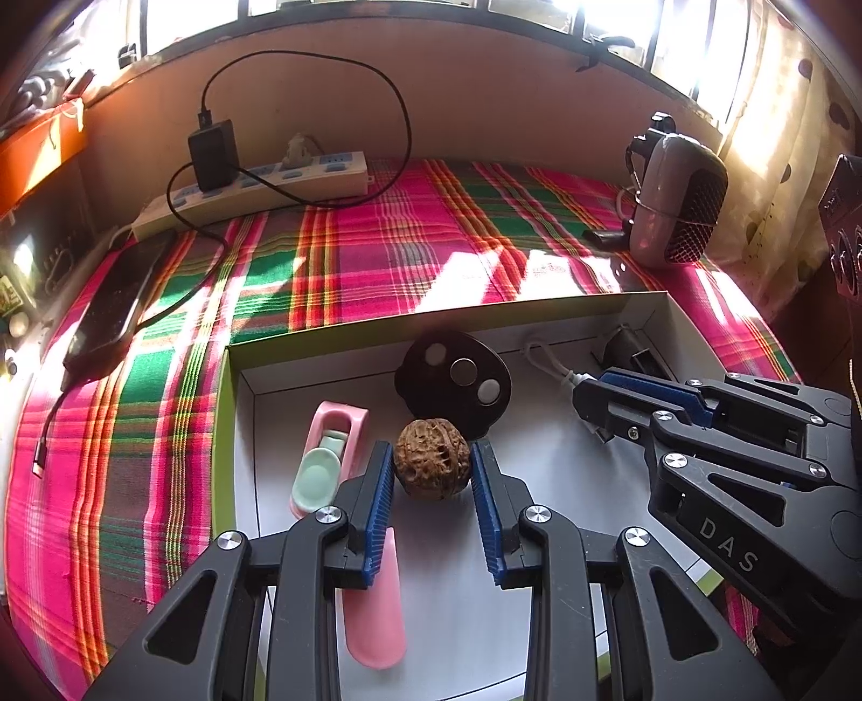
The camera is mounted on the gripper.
Operator: Which is the more distant of the power strip located at <333, 176> and the pink case located at <375, 636>?
Robot: the power strip
Operator: Tell me how wide the walnut located at <432, 456> is.
Robot: 0.025 m
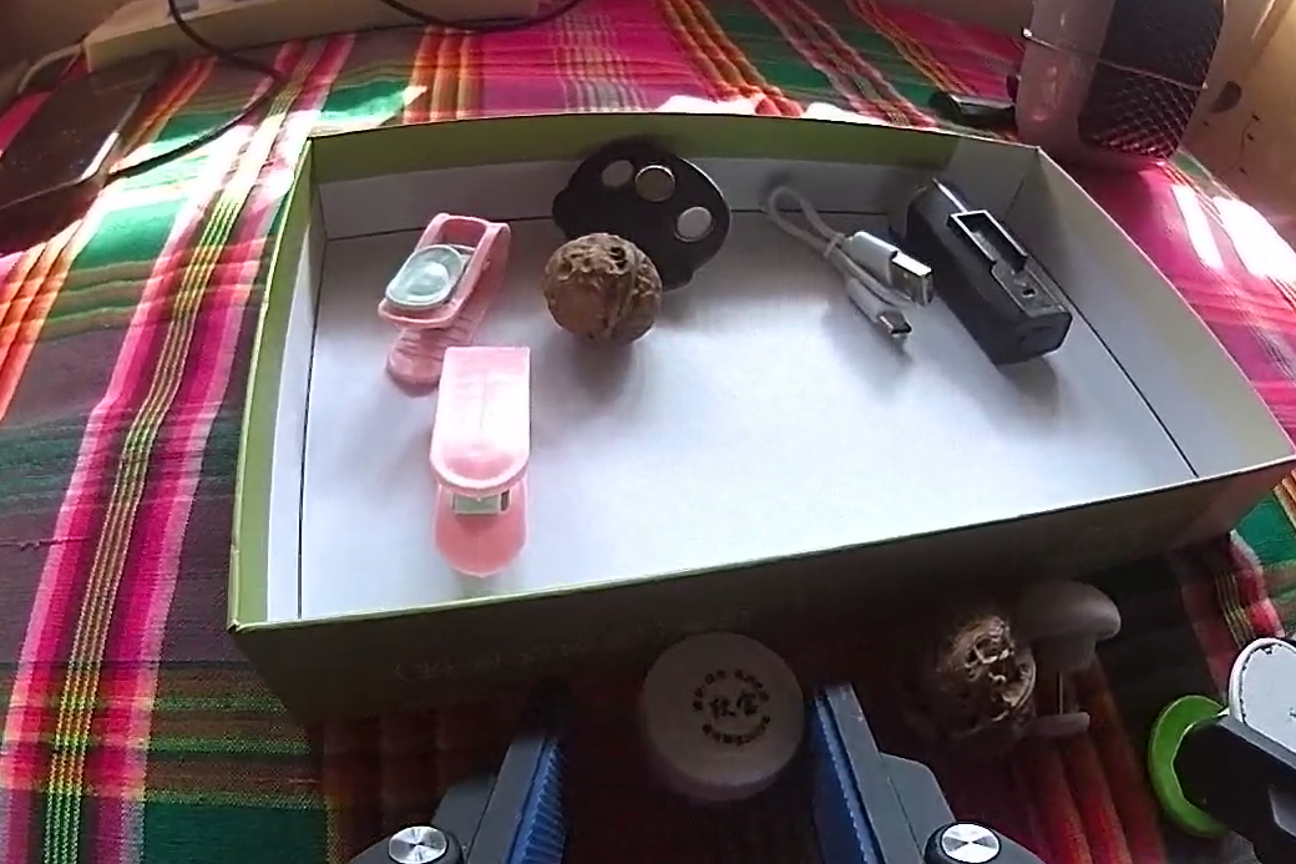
Operator: Tell me how wide the glossy pink plastic clip located at <484, 389> is.
Robot: 0.017 m
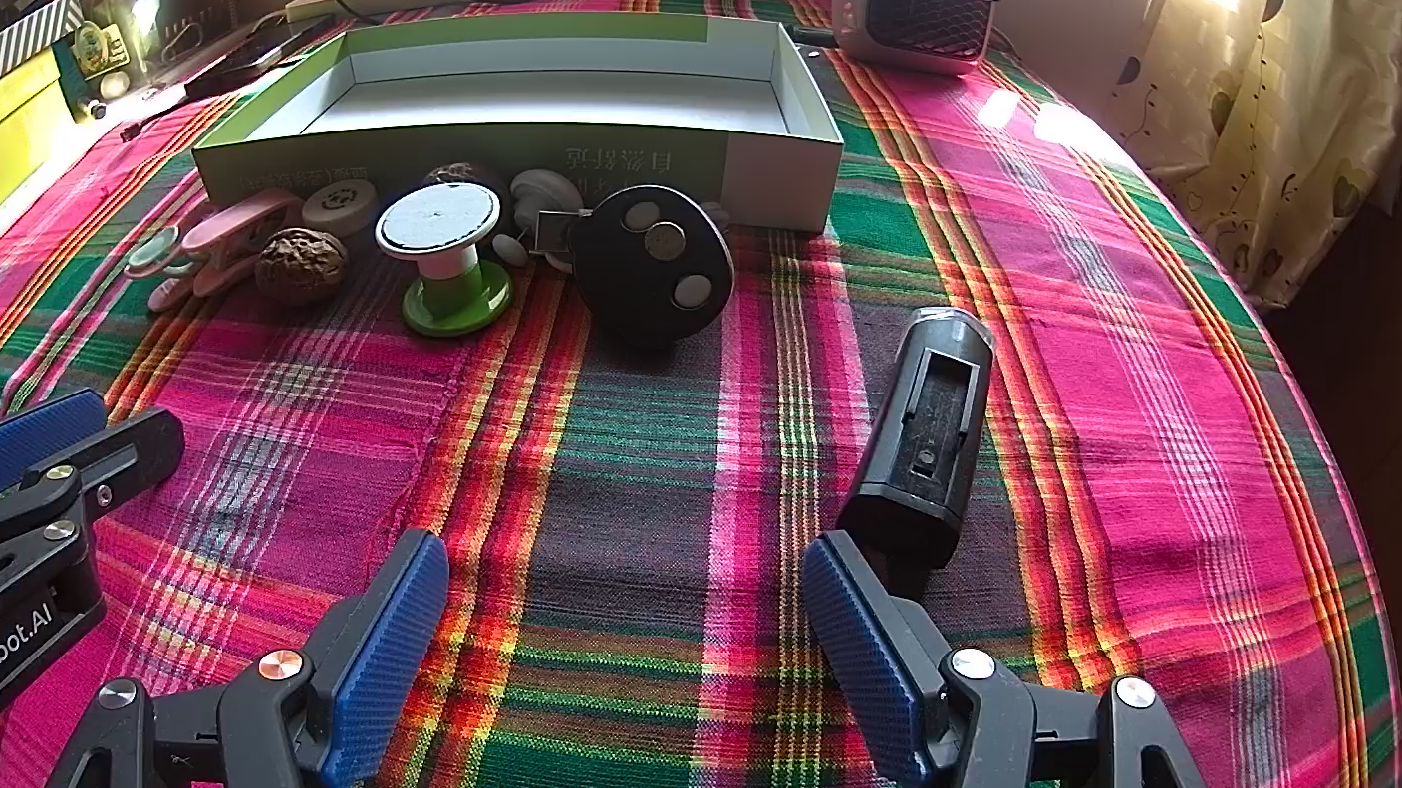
Operator: Tell me how wide the black disc located at <655, 271> is.
Robot: 0.041 m
